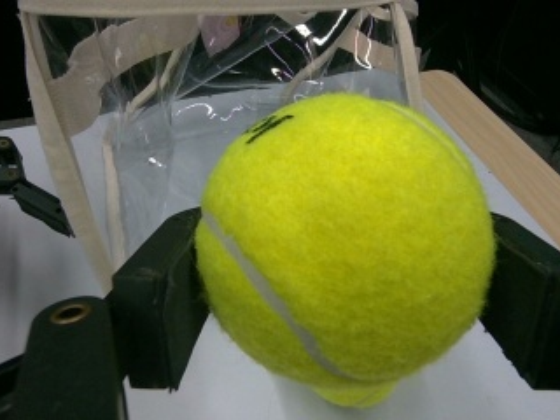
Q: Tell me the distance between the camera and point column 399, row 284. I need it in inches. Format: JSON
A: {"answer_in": 2.5}
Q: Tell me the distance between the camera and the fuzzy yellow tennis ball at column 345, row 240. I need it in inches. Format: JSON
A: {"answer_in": 2.5}
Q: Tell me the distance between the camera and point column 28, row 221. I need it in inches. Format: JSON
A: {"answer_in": 13.1}
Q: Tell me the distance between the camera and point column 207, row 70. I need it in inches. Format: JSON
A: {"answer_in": 15.3}
